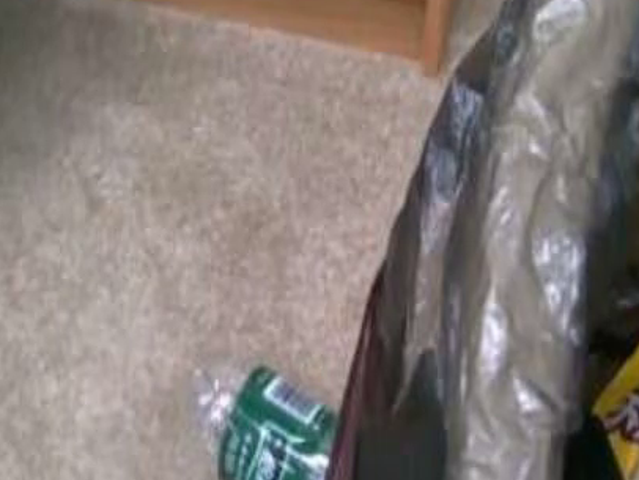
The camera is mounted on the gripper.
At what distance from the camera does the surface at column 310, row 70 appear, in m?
I'd estimate 0.695 meters.
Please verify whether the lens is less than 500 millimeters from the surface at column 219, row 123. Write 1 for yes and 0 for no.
0
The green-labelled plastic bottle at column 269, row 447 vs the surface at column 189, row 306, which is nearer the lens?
The green-labelled plastic bottle at column 269, row 447 is closer to the camera.
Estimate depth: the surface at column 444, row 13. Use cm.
68.6 centimeters, roughly.
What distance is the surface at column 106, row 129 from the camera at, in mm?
655 millimeters.
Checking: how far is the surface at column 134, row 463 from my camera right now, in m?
The camera is 0.480 meters from the surface at column 134, row 463.
